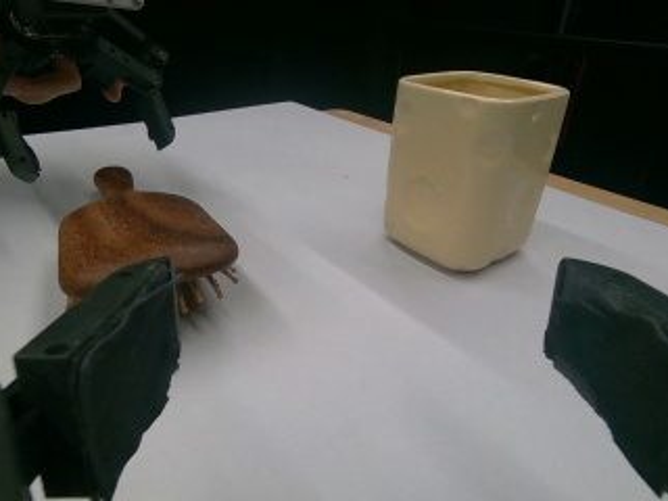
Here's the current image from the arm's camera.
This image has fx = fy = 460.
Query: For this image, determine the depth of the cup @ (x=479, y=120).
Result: roughly 237 mm
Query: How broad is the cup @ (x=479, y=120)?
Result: roughly 96 mm
